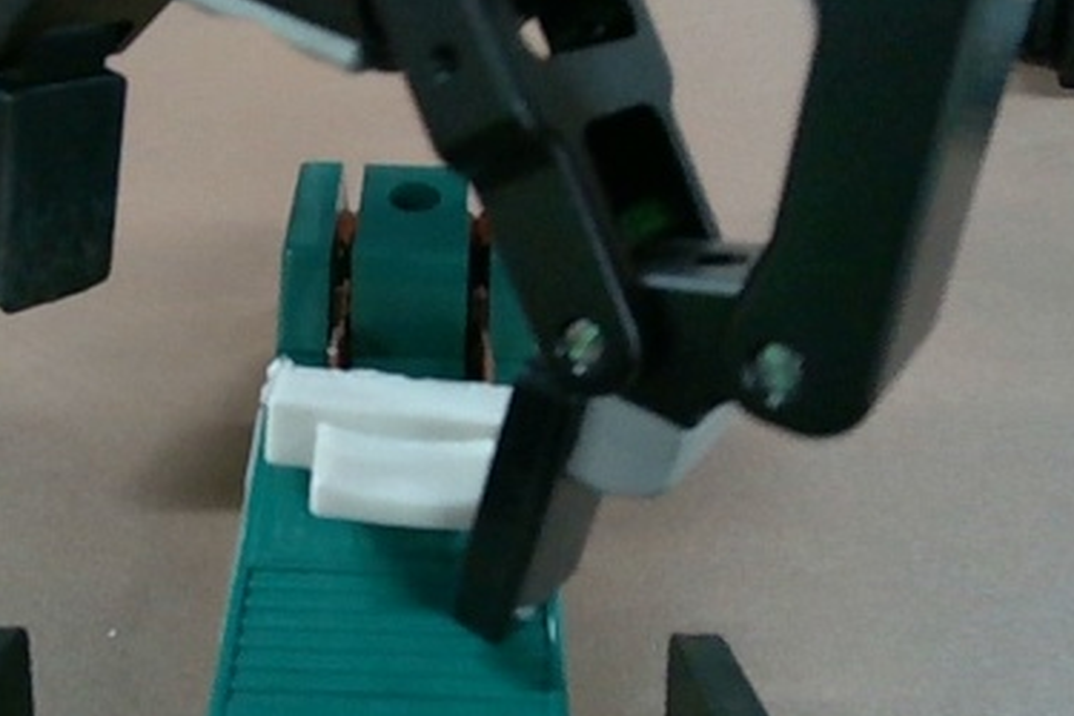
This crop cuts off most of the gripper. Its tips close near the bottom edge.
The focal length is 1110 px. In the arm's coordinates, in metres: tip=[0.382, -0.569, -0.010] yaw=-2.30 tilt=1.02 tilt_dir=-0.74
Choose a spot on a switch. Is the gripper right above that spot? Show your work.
Switch: at (388, 657)
Where the gripper would land: (348, 698)
Gap right in the picture ≈ 0.006 m
Gap up in the picture ≈ -0.013 m (measured parallel to the ground, though from here the point appears above the landing spot)
Picture right, in the arm's axes = (cos(yaw), sin(yaw)) = (cos(-2.30), sin(-2.30)) = (-0.666, -0.746)
Picture up, in the arm's axes = (-sin(yaw), cos(yaw)) = (0.746, -0.666)
Move = gap right × picture right + gap up × picture up = 0.006 × (-0.666, -0.746) + (-0.013) × (0.746, -0.666) = (-0.014, 0.004) m
Target = tip + move = (0.382, -0.569) + (-0.014, 0.004) = (0.368, -0.565) m
Length of the move = √((-0.014)² + 0.004²) = 0.015 m
Lined up (within 0.02 m)? 0.015 < 0.02, so yes
